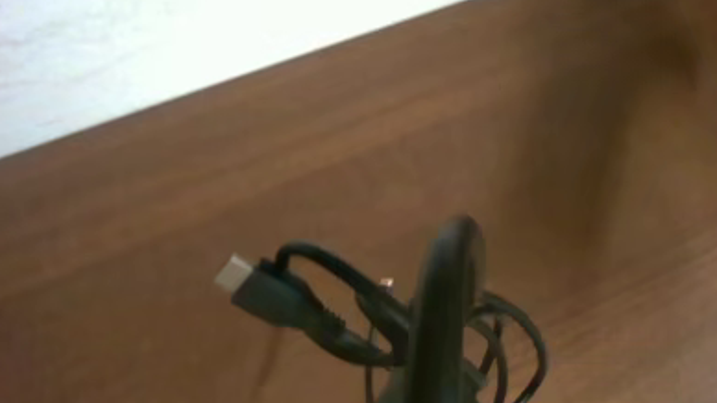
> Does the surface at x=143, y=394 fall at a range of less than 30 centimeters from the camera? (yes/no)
no
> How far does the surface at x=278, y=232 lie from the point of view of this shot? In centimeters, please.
60.6
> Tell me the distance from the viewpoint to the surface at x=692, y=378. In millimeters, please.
521
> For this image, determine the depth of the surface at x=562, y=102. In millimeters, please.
670
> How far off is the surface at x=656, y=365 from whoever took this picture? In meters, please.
0.529
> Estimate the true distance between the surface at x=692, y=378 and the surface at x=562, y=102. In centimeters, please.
32.4
